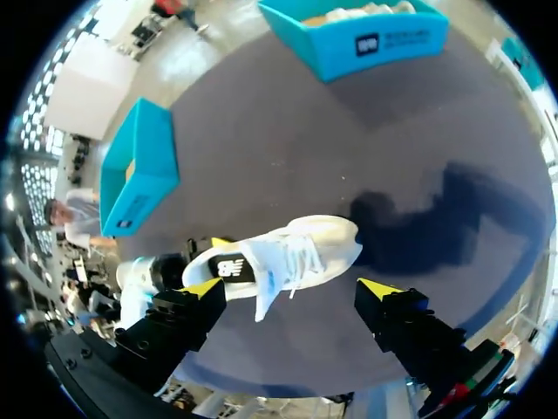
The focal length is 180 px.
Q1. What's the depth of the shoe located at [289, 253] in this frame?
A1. Close to 220 millimeters.

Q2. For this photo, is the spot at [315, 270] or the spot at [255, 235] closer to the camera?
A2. The spot at [315, 270] sits closer.

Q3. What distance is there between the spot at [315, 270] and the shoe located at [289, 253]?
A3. Around 39 millimeters.

